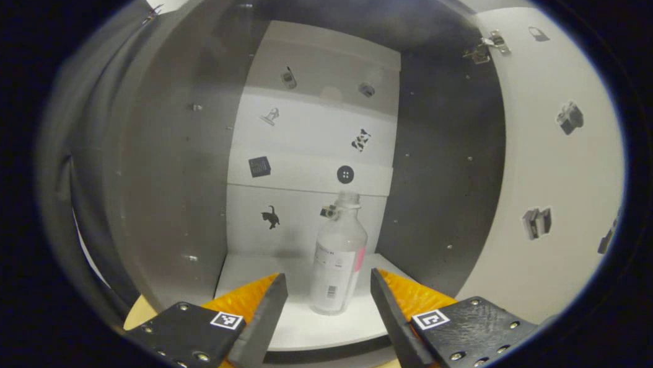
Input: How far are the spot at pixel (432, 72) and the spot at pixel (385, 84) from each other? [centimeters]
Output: Roughly 13.8 centimeters in a straight line.
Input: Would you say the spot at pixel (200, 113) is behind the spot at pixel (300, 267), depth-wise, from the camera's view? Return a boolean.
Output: false
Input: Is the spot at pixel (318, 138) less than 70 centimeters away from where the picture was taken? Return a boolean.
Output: true
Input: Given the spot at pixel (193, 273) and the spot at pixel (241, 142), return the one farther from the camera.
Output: The spot at pixel (241, 142) is the farther one.
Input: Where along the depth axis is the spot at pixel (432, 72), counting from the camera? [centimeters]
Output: I'd say 31.8 centimeters.
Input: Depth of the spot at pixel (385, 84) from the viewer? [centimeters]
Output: About 43.0 centimeters from the camera.
